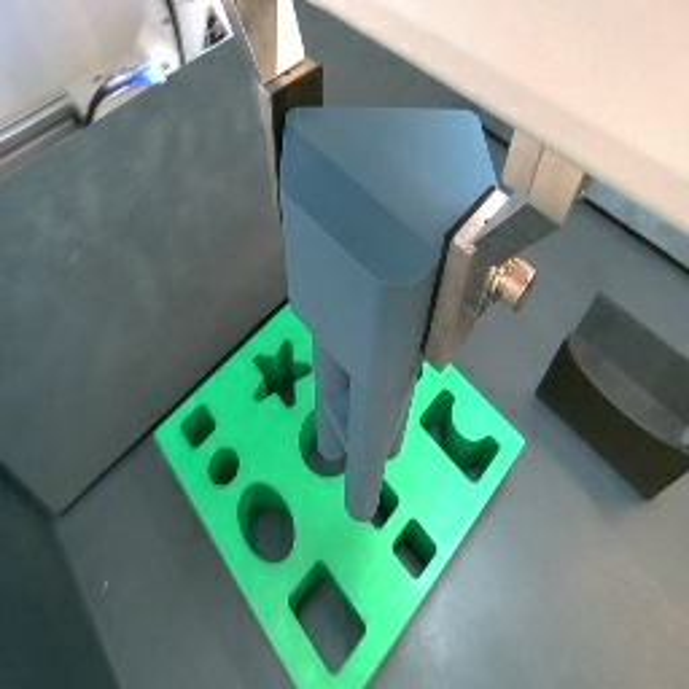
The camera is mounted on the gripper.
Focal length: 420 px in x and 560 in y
> Pixel (582,423) is further than pixel (491,36) by how much in centimetres?
33.7 cm
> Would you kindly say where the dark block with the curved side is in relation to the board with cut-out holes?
The dark block is on the grey surface, to the right of the board with cut-out holes.
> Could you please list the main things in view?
In view are a gripper, a blue-grey pronged block, a green board with shaped holes, a dark block with a curved side, and grey panels.
> Roughly how far is the green board near (313,579) from pixel (531,429) in the actual scene in centimetres?
24.2 cm
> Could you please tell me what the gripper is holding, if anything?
The gripper is holding a blue-grey block with long prongs pointing downwards.
> I need to know: is the green board near (313,579) over 20 cm from the camera?
Yes
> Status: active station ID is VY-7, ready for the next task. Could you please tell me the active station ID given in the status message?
The active station ID is VY-7.
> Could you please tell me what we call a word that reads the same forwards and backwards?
A word that reads the same forwards and backwards is called a palindrome.
